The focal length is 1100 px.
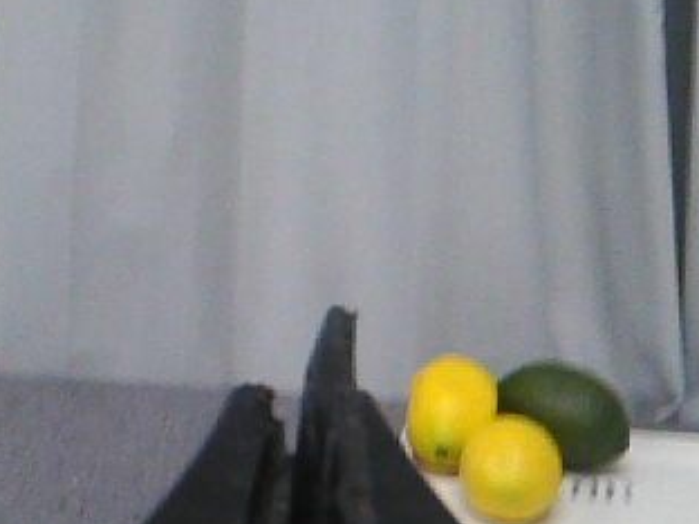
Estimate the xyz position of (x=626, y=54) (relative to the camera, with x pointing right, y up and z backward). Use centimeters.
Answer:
(19.8, 14.8, -78.9)

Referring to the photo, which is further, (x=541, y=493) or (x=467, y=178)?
(x=467, y=178)

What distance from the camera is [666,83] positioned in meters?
0.797

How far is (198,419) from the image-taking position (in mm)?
773

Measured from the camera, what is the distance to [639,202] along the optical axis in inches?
32.05

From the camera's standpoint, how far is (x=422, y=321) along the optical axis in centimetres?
84.5

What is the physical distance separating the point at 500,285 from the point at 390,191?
111 millimetres

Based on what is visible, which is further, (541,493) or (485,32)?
(485,32)

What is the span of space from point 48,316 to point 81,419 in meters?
0.102

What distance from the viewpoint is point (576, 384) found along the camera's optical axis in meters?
0.722

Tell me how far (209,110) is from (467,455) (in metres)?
0.318

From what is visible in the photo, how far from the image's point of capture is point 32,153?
2.576ft

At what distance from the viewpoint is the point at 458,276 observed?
83.8 cm

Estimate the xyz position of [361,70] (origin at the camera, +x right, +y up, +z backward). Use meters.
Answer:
(0.009, 0.141, -0.803)

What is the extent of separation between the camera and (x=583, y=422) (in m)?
0.710

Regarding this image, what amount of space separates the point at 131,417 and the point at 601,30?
43.2 centimetres

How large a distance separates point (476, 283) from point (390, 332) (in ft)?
0.246

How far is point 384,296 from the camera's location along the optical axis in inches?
33.03

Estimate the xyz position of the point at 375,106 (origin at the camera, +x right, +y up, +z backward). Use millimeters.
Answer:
(19, 115, -808)

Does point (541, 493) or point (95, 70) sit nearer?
point (541, 493)

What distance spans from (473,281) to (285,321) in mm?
147
